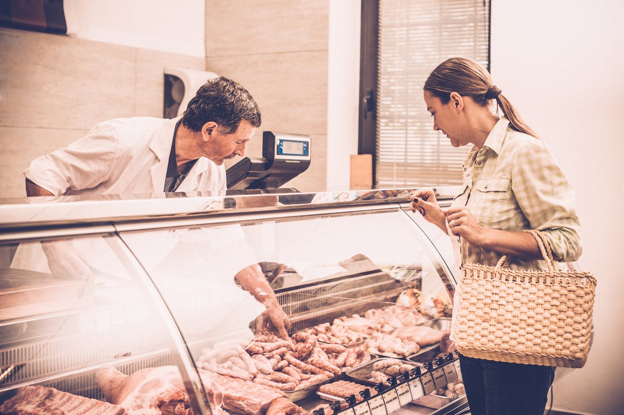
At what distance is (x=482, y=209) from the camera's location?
143cm

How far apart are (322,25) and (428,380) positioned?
2744 millimetres

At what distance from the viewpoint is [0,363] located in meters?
1.21

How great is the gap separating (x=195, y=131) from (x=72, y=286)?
0.88 m

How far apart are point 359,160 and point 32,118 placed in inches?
88.5

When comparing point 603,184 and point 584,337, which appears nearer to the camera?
point 584,337

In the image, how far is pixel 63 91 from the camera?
3.31 m

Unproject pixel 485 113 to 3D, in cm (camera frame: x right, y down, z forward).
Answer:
(51, -28, 149)

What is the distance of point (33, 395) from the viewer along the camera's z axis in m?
1.20

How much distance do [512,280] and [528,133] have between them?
1.46 feet

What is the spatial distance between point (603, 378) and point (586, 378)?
96 millimetres

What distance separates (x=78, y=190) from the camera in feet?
6.39

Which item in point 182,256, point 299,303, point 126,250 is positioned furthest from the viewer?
point 299,303

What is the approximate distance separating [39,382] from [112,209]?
0.50m

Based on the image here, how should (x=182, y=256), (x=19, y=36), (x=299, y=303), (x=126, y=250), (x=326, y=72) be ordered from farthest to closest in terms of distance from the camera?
(x=326, y=72), (x=19, y=36), (x=299, y=303), (x=182, y=256), (x=126, y=250)

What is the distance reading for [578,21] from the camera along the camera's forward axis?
123 inches

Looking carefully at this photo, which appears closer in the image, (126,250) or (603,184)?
(126,250)

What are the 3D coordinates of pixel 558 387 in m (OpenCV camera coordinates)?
(1.60, 1.17, 3.26)

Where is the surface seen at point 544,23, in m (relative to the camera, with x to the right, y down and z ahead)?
(1.48, -1.17, 3.20)

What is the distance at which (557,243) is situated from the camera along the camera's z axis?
50.8 inches

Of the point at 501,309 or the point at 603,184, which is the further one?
the point at 603,184

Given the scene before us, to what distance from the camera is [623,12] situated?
3.02 meters

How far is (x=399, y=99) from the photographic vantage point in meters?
3.89
